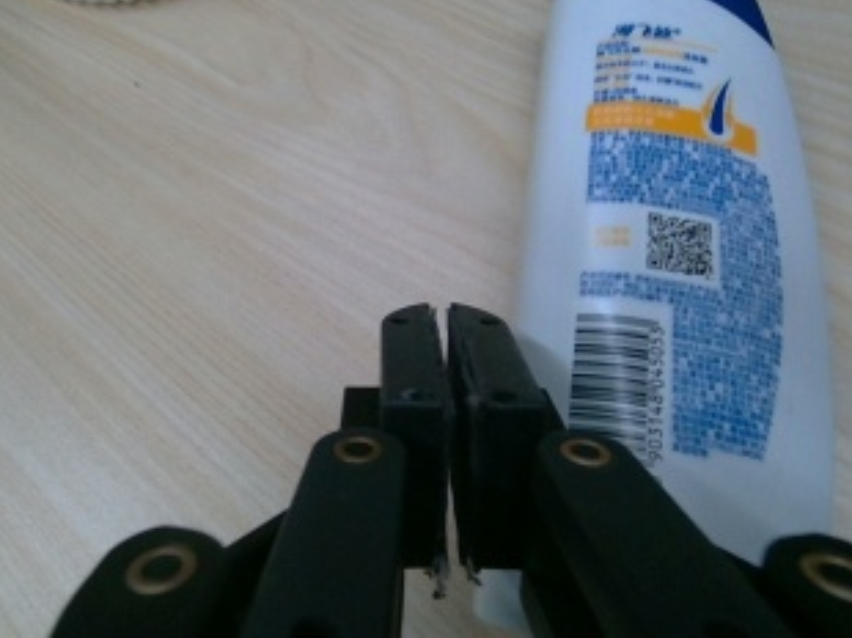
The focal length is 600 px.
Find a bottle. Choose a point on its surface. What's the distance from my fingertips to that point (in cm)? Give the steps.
Where the fingertips would meet: at (425, 342), depth ≈ 11.2 cm
Bottle: at (677, 213), depth ≈ 11.3 cm
Forward = object depth − fingertip depth = 11.3 − 11.2 = 0.1 cm
Right of the fingertips ≈ 4.8 cm
Down from the fingertips ≈ -2.5 cm
Distance = √(forward² + right² + down²) = √(0.1² + 4.8² + (-2.5)²) = 5.4 cm
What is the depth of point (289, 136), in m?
0.18
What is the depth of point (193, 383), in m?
0.15
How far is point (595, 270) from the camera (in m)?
0.11
